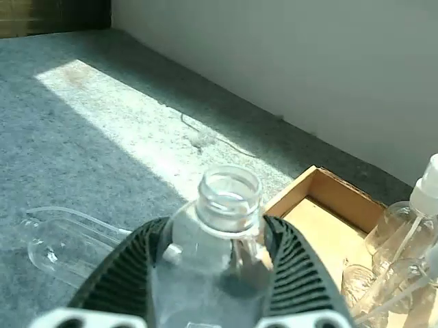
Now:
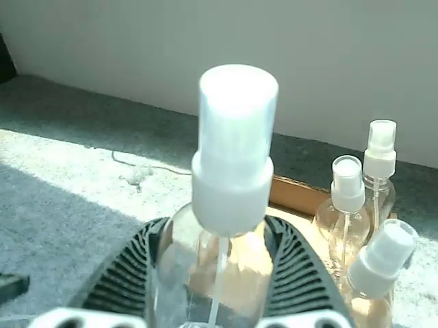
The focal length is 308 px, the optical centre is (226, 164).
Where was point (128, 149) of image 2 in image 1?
[196, 116]
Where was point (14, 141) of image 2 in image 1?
[96, 77]
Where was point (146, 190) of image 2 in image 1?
[206, 154]
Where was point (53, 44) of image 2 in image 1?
[155, 8]
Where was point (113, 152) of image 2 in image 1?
[182, 115]
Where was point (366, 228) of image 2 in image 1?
[432, 241]
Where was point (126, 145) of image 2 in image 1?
[195, 112]
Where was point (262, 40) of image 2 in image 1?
[358, 53]
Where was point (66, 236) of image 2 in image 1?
[126, 167]
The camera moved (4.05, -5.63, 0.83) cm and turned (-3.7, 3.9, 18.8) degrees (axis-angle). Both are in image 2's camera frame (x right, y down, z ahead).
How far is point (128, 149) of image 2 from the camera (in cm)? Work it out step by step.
In image 1: (196, 116)
Lens distortion: small
Without the rotation = (196, 116) rotated by (3.7, -3.9, -18.8) degrees = (157, 111)
Shift in y = 111 − 149 = -38 px
Pixels from centre = 111 − 164 = -53 px
Depth = (focal length × move down − pixels from centre × move ahead) / shift = (308 × (-5.63) − (-53) × 0.83) / (-38) = (-1734.04 − (-43.99)) / (-38) = -1690.05 / (-38) = 44.5 cm
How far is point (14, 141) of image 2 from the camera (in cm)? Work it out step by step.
In image 1: (96, 77)
Lens distortion: small
Without the rotation = (96, 77) rotated by (3.7, -3.9, -18.8) degrees = (43, 105)
Shift in y = 105 − 141 = -36 px
Pixels from centre = 105 − 164 = -59 px
Depth = (focal length × move down − pixels from centre × move ahead) / shift = (308 × (-5.63) − (-59) × 0.83) / (-36) = (-1734.04 − (-48.97)) / (-36) = -1685.07 / (-36) = 46.8 cm
